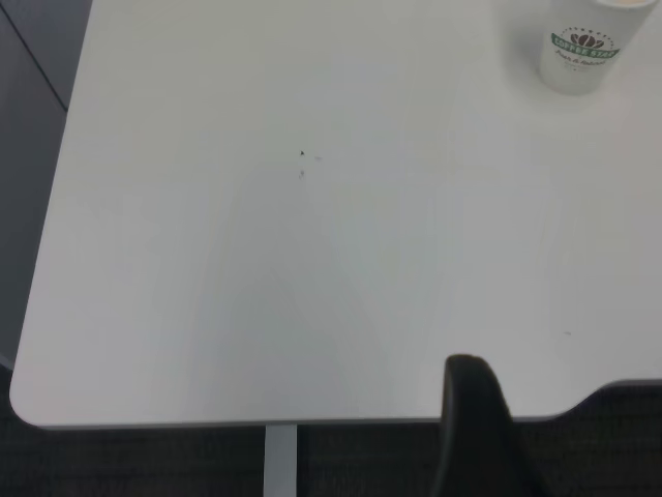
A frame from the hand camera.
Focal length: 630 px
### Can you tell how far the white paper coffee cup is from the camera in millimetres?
523 millimeters.

